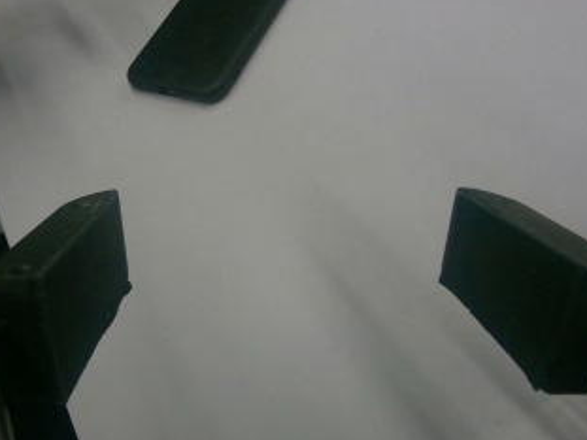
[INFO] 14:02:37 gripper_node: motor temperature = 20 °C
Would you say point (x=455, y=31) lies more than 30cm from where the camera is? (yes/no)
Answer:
No.
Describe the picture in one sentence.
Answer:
Two dark gripper fingers are open above a pale surface, with a flat dark object partly visible at the top.
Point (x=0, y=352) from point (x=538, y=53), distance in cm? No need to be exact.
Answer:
Approx. 25cm.
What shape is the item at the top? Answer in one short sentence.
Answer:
It looks like a flat rectangle with rounded corners.
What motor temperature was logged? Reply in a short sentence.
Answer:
The logged motor temperature was 20 °C.
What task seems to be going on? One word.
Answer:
Grasping
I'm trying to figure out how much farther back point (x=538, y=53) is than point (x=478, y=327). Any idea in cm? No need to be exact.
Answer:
Approx. 5cm.
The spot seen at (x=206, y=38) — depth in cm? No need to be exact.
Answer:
Approx. 26cm.
